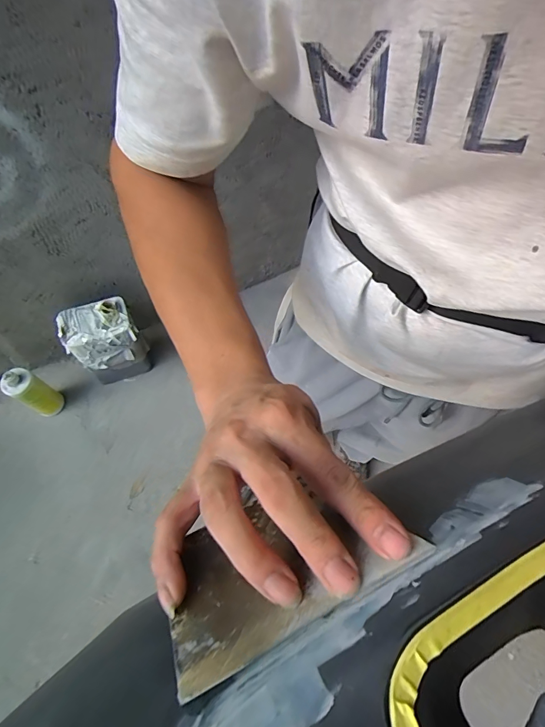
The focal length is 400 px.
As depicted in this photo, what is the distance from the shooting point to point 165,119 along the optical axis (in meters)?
0.277

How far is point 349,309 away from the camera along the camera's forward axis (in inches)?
15.34

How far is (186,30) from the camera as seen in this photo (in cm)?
21.7

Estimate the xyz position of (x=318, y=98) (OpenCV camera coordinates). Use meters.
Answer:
(0.026, -0.151, 0.226)

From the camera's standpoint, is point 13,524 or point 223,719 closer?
point 223,719

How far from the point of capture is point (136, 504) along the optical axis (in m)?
1.132

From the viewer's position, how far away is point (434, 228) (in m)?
0.296

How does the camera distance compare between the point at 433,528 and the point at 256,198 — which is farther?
the point at 256,198

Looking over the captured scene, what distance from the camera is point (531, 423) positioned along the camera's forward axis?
0.255 meters

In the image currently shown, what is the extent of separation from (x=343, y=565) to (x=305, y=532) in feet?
0.070

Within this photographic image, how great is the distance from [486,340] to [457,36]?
23.5cm

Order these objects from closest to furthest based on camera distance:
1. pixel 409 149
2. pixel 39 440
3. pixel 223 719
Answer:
pixel 223 719, pixel 409 149, pixel 39 440

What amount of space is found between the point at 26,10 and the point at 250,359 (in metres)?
0.758

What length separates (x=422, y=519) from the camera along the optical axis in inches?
7.72

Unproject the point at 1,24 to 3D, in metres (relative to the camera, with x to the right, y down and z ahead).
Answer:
(-0.430, -0.538, 0.633)

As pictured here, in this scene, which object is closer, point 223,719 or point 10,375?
point 223,719

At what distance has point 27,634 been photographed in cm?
98.2

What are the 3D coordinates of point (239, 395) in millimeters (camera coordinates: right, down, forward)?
(-22, 22, 271)

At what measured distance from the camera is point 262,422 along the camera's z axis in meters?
0.210

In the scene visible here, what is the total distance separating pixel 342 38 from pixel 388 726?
289 mm

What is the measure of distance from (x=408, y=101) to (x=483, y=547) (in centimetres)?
21.8

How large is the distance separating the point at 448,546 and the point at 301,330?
34.1 centimetres

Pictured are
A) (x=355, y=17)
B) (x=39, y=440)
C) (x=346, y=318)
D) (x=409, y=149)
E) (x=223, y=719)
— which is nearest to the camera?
(x=223, y=719)
